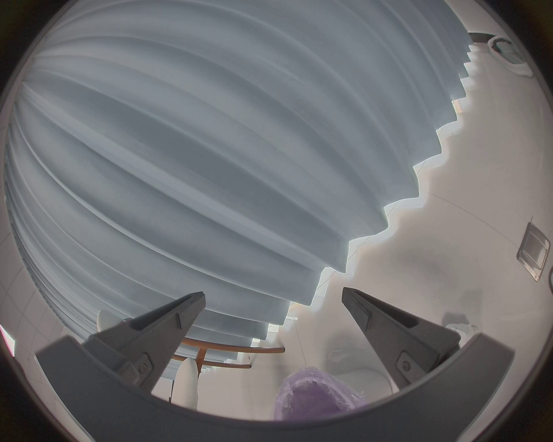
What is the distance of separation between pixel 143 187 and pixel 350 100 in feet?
1.883

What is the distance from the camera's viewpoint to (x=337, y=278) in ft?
1.869

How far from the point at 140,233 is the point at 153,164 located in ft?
0.656

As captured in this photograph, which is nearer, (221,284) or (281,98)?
(281,98)

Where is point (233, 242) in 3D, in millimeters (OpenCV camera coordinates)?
(-133, 66, 454)

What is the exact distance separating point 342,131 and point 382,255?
1.397 feet

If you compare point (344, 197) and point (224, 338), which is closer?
point (344, 197)

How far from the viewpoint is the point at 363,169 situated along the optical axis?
359mm

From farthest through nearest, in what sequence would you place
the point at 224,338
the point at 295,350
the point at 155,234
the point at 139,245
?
the point at 224,338 → the point at 295,350 → the point at 139,245 → the point at 155,234

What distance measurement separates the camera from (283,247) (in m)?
0.495

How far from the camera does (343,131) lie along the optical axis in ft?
0.983

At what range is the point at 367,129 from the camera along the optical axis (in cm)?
28.9

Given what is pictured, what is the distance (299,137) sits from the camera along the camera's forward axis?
0.896ft

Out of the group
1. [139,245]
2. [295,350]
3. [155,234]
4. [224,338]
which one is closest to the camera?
[155,234]

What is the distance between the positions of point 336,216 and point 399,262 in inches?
10.38

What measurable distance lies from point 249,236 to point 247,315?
354 millimetres

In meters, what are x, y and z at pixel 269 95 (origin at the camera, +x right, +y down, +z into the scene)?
(-0.014, -0.249, 0.244)

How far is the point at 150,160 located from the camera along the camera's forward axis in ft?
0.833

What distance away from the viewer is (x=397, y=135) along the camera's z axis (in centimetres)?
28.4

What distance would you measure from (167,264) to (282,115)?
22.41 inches

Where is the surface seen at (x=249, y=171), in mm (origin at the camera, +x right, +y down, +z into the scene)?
(-68, -128, 371)

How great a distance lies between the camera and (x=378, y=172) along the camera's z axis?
1.206ft

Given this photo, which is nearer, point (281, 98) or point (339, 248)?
point (281, 98)
